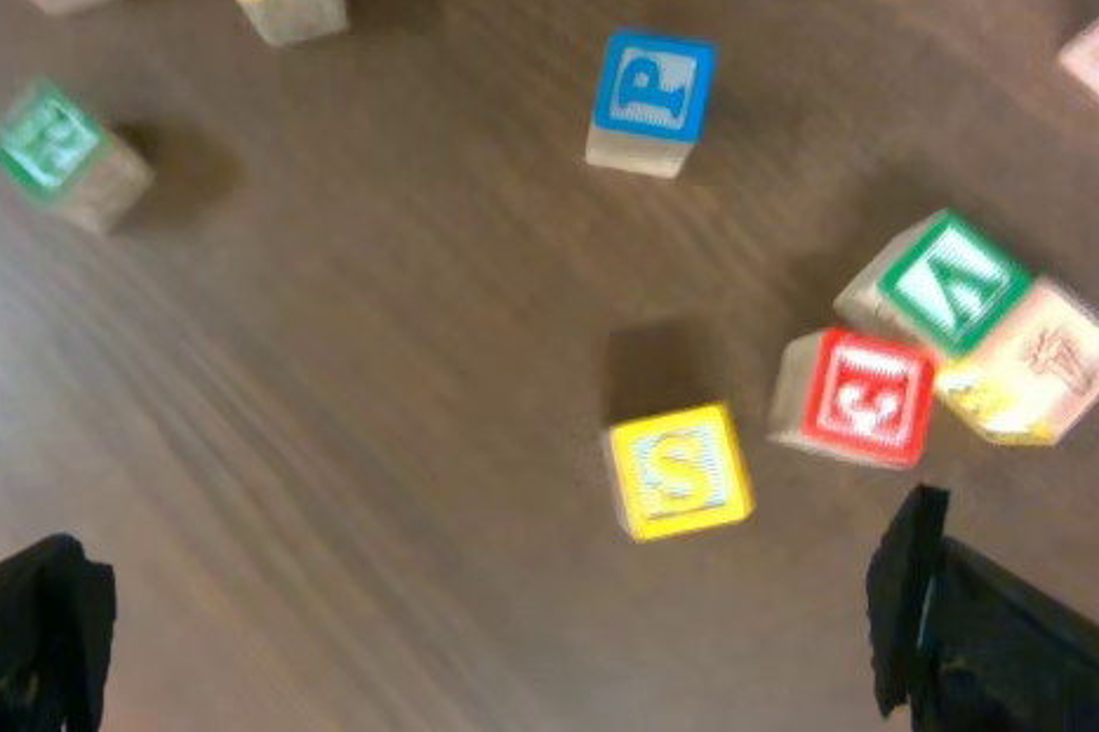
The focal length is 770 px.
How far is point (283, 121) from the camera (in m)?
0.264
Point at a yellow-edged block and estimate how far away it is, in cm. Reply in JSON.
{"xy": [676, 453], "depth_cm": 20.4}
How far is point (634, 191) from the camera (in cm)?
24.8
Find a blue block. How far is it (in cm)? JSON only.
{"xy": [660, 69], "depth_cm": 22.1}
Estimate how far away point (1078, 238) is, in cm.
23.1
